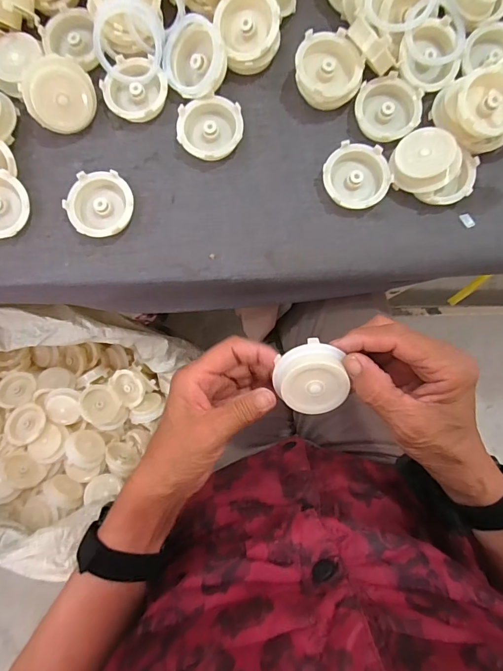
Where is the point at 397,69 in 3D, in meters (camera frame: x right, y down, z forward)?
(0.131, -0.238, 0.354)

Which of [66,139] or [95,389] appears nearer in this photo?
[66,139]

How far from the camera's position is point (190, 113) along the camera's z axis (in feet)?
1.170

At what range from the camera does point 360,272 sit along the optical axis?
1.191 ft

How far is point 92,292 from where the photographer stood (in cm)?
38.0

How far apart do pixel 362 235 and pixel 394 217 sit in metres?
0.033

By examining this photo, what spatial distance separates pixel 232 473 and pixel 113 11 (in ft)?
1.414

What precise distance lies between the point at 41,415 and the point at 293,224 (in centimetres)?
45.9

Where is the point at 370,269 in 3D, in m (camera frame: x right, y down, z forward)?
(0.109, -0.060, 0.362)

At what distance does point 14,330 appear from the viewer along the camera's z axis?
52.6 cm

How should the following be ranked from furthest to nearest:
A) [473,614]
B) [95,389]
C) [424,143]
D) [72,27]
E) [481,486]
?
[95,389], [72,27], [424,143], [481,486], [473,614]

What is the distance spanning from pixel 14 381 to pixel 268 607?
1.765ft

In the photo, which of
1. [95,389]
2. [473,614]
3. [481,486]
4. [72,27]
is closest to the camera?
[473,614]

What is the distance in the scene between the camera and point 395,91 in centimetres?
36.1

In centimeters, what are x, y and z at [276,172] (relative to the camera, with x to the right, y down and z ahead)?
(2.3, -15.0, 36.4)

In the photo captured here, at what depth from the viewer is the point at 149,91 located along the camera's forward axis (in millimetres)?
372

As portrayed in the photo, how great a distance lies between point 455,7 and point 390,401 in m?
0.355

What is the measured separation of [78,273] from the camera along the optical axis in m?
0.364

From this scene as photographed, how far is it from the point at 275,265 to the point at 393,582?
25.4cm

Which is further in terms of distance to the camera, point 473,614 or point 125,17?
point 125,17

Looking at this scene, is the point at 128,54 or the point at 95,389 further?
the point at 95,389

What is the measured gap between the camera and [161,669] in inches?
8.20

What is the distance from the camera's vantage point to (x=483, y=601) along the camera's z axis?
0.836 ft
